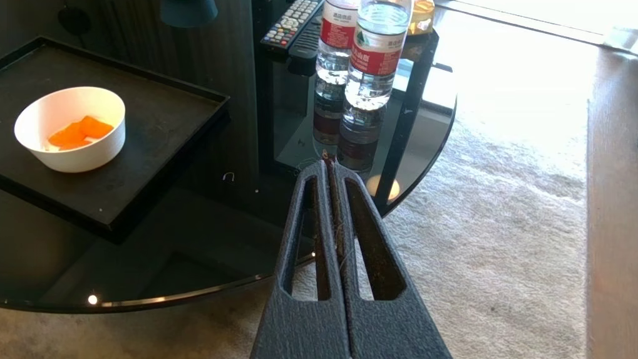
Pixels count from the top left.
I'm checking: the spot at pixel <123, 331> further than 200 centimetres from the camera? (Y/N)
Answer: N
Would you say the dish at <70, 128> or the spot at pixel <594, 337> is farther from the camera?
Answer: Probably the spot at pixel <594, 337>.
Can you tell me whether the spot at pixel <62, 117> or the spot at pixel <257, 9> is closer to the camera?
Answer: The spot at pixel <62, 117>, it seems.
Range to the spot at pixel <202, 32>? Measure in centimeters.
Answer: About 69.7 centimetres.
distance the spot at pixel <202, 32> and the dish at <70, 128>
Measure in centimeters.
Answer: roughly 29.9 centimetres
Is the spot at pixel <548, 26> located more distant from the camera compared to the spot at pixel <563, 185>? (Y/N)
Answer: Y
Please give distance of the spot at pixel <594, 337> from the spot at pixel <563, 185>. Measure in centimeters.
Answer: About 43.8 centimetres.
